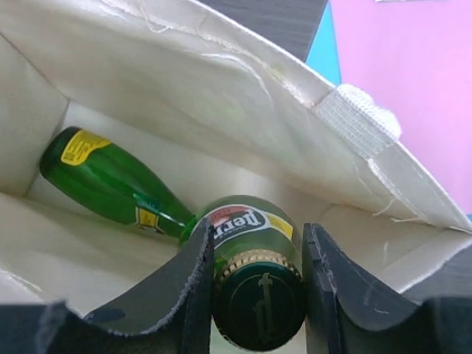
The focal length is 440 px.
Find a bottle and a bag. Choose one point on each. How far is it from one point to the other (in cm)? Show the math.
Bottle: pixel (87, 166), depth ≈ 41.7 cm
Bag: pixel (42, 36), depth ≈ 32.4 cm
Difference across the image ≈ 9.4 cm
Depth difference = 41.7 - 32.4 = 9.3 cm
Distance = √(difference across the image² + depth difference²) = √(9.4² + 9.3²) = 13.2 cm
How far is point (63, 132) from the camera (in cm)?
42.3
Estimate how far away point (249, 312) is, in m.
0.12
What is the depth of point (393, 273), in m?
0.22
